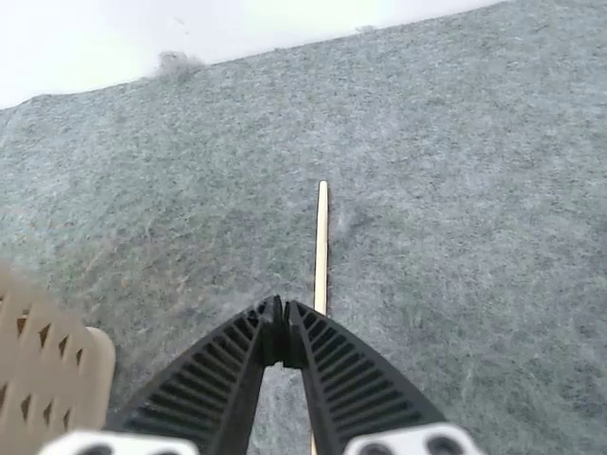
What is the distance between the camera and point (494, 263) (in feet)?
0.666

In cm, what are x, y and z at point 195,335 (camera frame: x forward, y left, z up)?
(21.9, 6.0, -5.5)

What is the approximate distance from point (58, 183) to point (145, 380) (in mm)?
182

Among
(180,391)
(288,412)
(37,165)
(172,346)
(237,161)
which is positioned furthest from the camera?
(37,165)

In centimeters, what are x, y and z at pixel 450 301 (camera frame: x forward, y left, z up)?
(19.8, -6.3, -3.4)

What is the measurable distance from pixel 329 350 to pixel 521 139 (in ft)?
0.626

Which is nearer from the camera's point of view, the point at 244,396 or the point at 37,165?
the point at 244,396

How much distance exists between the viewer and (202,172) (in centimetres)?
28.4

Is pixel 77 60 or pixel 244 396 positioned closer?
pixel 244 396

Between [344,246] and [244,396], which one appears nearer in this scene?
[244,396]

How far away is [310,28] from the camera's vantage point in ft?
1.086

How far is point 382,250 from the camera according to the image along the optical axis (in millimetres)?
220

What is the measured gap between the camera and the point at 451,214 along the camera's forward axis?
0.223 m

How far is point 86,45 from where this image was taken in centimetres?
34.5

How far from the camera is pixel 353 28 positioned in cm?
32.8

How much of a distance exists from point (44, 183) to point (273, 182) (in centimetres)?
18.4

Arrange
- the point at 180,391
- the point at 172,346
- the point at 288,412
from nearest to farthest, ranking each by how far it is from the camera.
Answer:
the point at 180,391, the point at 288,412, the point at 172,346

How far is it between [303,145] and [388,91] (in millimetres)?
68

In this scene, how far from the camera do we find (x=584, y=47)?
26.6 cm

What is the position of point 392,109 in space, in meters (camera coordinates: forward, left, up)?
(0.275, -0.050, 0.076)

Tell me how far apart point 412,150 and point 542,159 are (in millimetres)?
69

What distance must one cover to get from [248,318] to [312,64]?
0.252 meters

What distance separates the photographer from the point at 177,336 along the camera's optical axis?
8.68 inches
